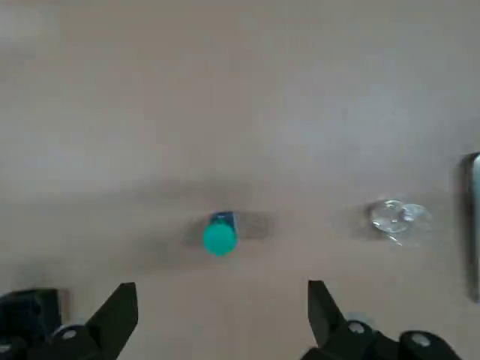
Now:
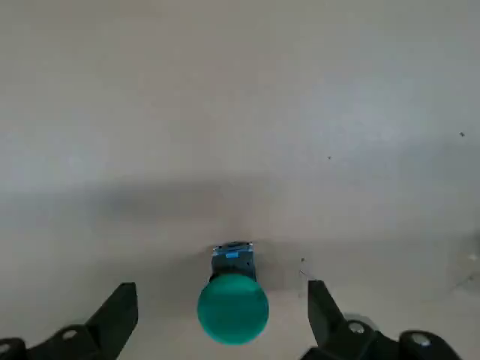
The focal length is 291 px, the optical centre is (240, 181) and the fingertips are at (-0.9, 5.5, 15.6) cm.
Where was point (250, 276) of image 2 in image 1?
[230, 226]
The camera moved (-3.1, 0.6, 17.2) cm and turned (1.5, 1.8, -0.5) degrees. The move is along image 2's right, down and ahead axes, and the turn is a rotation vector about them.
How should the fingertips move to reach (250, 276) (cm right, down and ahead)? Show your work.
Match in image 1: (230, 226)
Lens distortion: small
Without the rotation = (230, 226) rotated by (-1.5, -1.8, 0.5) degrees = (220, 234)
Parallax in y = 234 − 276 = -42 px
Pixels from centre = 234 − 181 = 53 px
Depth = (focal length × move down − pixels from centre × move ahead) ÷ parallax = (291 × 0.6 − 53 × 17.2) ÷ (-42) = (174.6 − 911.6) ÷ (-42) = -737 ÷ (-42) = 17.5 cm
Right of the camera = (x − centre x) × depth ÷ focal length = (250 − 240) × 17.5 ÷ 291 = 0.6 cm
Down from the camera = (y − centre y) × depth ÷ focal length = (276 − 181) × 17.5 ÷ 291 = 5.7 cm
Offset = (right, down, depth) − fingertips = (0.6, 5.7, 17.5) − (-0.9, 5.5, 15.6) = (1.5, 0.2, 1.9) cm
If I closed now, would that point be between the fingertips? no
